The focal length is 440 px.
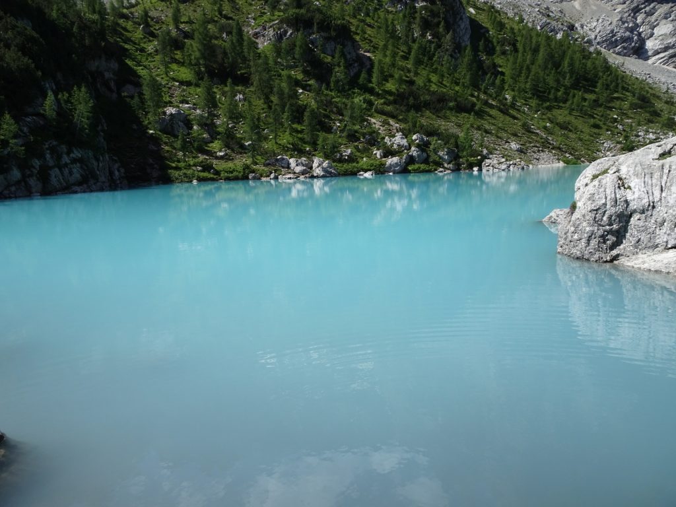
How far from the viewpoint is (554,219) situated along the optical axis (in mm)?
27562

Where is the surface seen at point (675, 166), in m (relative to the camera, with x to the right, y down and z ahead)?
(13.58, -3.52, 17.58)

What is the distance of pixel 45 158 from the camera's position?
51406 mm

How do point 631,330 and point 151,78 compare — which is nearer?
point 631,330

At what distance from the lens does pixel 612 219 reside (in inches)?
719

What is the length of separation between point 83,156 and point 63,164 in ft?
11.1

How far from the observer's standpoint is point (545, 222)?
1089 inches

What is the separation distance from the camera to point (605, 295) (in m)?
15.0

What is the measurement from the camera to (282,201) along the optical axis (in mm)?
42719

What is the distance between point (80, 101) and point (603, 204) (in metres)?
62.8

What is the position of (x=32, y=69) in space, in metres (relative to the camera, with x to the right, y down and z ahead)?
(-38.69, -23.30, 55.38)

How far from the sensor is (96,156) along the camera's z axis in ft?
190

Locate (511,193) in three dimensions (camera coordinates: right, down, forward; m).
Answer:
(17.90, -6.15, 44.97)

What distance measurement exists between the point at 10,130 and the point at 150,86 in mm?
32907

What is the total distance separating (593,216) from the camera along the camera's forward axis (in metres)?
18.6

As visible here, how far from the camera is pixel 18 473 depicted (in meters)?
6.83

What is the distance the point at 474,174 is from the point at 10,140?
64.5m

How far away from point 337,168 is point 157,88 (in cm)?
3557

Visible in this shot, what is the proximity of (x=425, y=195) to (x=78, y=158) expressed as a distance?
43.4m

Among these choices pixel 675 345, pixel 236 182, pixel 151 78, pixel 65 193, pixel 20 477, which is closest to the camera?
pixel 20 477

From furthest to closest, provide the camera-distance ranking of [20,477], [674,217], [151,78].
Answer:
1. [151,78]
2. [674,217]
3. [20,477]

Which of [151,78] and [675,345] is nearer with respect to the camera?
[675,345]

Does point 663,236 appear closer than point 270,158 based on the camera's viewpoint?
Yes
